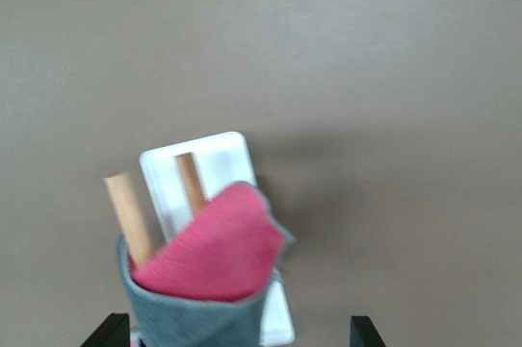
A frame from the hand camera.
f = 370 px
What's the camera's distance to the fabric @ x=196, y=305?
Answer:
~25.8 centimetres
What's the camera's distance to the white tray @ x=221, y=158?
Answer:
~36.5 centimetres
Tell me how to nudge the arm so it's aiming right at the white tray.
Answer:
3.2 centimetres to the left, 6.8 centimetres up
